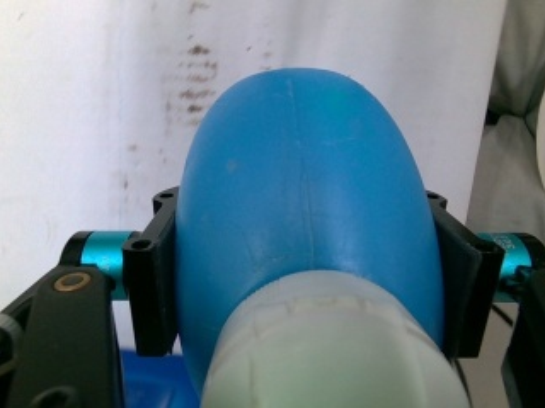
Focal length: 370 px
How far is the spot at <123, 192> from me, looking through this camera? 310 mm
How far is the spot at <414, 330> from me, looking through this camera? 59 mm
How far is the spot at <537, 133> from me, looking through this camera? 396 mm
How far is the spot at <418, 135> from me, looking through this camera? 310 mm
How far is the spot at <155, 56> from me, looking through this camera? 292 mm
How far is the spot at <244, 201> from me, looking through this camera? 79 mm
